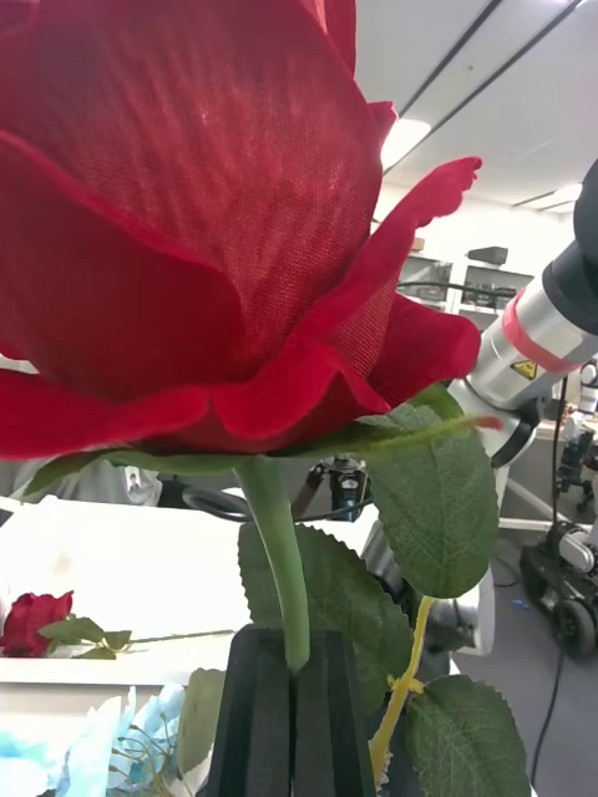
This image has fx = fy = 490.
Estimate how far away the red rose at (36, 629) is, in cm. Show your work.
Physical size ≈ 6.7 cm
Edges: (36, 595), (36, 656)
Size in the image = 656 − 595 = 61 px
Depth = focal length × physical size / size in the image = 490 × 6.7 / 61 = 53.8 cm
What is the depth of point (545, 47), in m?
2.61
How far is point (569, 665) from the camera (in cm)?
187.7
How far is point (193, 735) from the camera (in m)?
0.47
